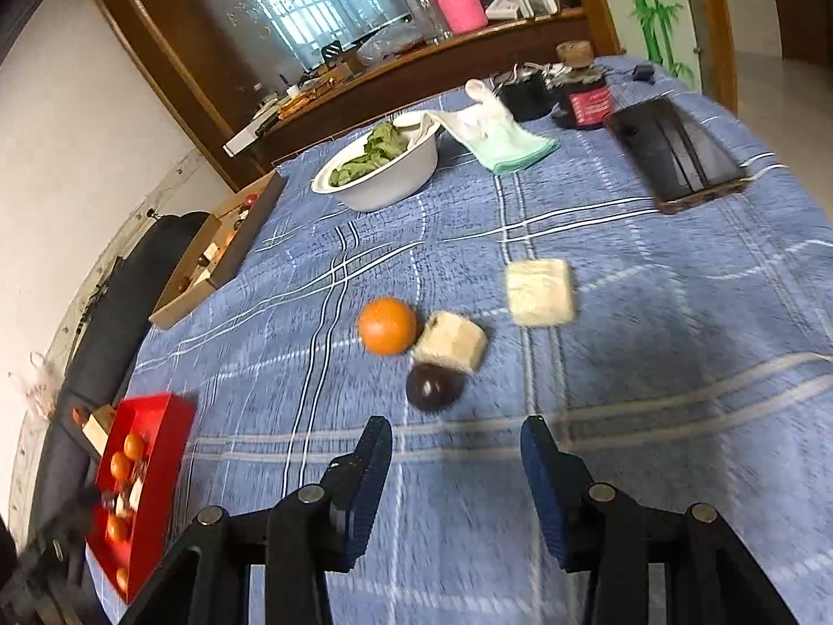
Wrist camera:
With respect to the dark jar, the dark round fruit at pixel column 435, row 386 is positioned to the left in the frame.
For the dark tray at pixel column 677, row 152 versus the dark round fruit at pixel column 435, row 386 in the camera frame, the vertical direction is up.
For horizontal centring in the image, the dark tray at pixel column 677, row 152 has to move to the left.
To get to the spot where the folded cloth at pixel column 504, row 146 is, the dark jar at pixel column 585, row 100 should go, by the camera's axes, 7.8 cm to the left, 5.2 cm down and 1.9 cm forward.
